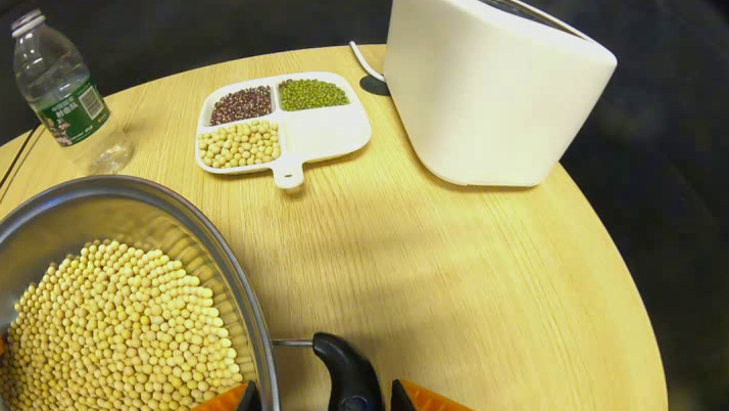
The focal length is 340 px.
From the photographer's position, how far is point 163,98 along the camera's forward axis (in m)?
0.38

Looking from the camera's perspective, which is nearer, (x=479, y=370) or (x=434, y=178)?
(x=479, y=370)

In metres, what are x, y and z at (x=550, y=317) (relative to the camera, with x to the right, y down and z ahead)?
(0.160, 0.094, 0.236)

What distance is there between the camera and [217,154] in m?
0.29

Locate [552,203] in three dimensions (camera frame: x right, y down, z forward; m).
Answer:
(0.201, -0.013, 0.321)

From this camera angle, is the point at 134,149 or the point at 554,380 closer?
the point at 554,380

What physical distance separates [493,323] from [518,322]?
0.02m

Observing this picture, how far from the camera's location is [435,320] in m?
0.23

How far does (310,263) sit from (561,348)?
0.22m

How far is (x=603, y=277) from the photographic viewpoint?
26.8 centimetres

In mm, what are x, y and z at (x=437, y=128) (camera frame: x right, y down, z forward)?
(61, -74, 270)

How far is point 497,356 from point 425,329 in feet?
0.20

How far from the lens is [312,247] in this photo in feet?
0.85

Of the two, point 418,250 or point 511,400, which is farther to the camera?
point 418,250

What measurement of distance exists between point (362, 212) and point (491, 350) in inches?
6.40

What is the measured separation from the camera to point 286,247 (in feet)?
0.84

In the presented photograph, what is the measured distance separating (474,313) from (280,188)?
0.655ft

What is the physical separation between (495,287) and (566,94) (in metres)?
0.18

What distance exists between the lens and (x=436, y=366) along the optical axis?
0.673 ft

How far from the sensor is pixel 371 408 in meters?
0.11

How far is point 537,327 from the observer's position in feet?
0.75
